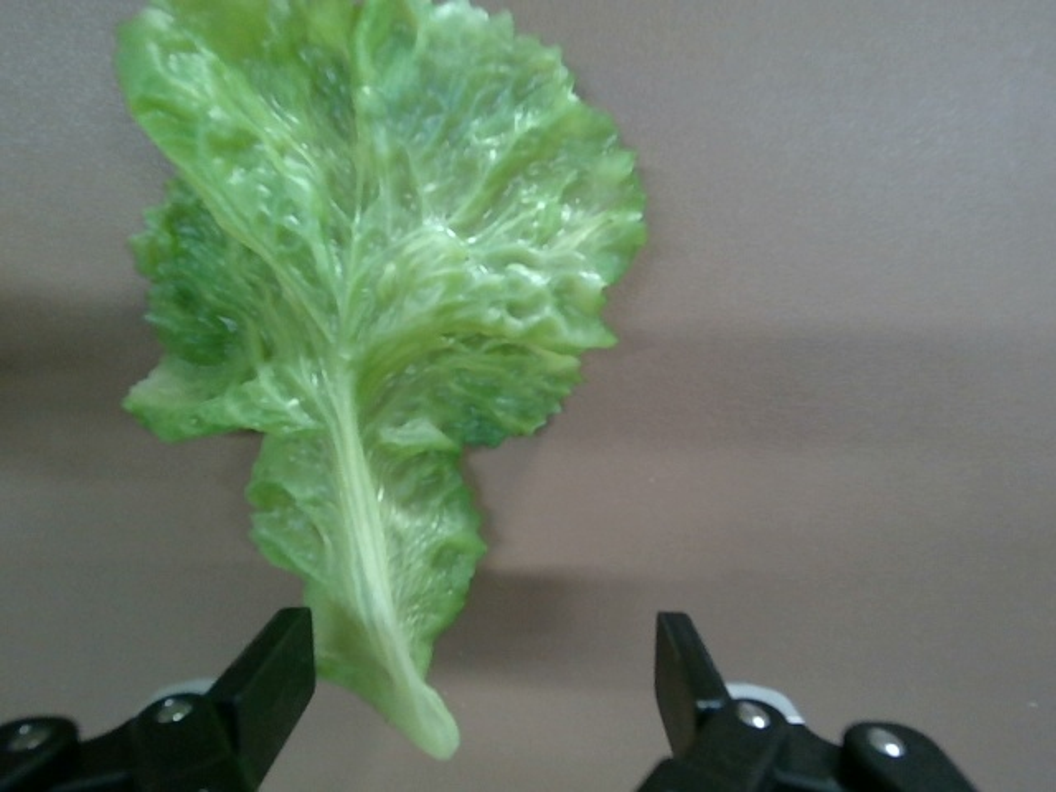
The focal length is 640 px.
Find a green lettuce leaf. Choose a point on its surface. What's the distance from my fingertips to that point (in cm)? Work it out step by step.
Where the fingertips would meet: pixel (490, 631), depth: about 16.4 cm
Green lettuce leaf: pixel (390, 235), depth: about 14.1 cm
Ahead = object depth - fingertip depth = 14.1 - 16.4 = -2.3 cm
Right of the fingertips: about -2.0 cm
Down from the fingertips: about -9.6 cm
Total distance = sqrt(ahead^2 + right^2 + down^2) = sqrt((-2.3)^2 + (-2.0)^2 + (-9.6)^2) = 10.1 cm
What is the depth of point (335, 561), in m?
0.149
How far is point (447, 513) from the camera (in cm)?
16.5
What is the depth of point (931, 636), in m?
0.189
